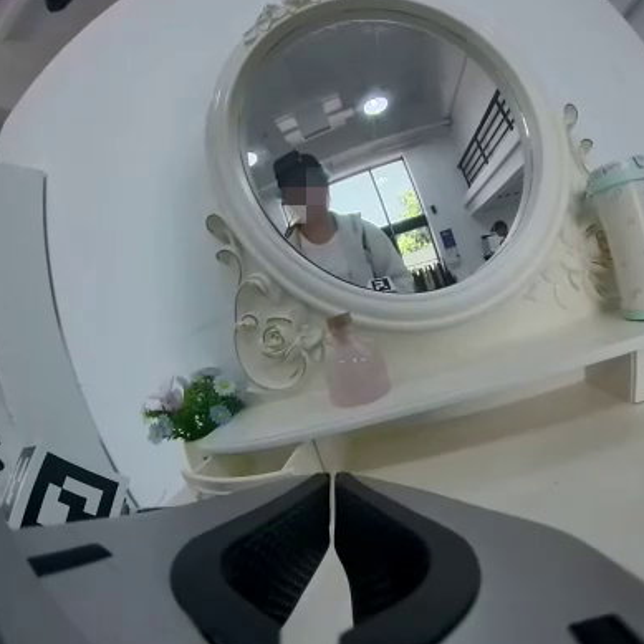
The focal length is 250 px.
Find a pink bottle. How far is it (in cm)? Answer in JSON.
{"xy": [355, 363], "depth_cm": 28.0}
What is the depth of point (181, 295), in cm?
44.0
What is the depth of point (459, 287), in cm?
30.2
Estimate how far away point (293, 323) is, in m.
0.359
